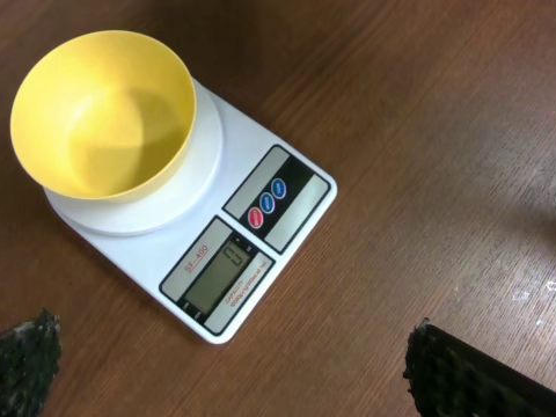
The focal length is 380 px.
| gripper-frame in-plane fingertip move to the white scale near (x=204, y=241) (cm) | 2.5 to the left; 7.0 down |
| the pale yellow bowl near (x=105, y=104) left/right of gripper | left |
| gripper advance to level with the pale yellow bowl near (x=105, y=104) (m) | 0.221 |
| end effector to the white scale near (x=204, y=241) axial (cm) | 16.6 |
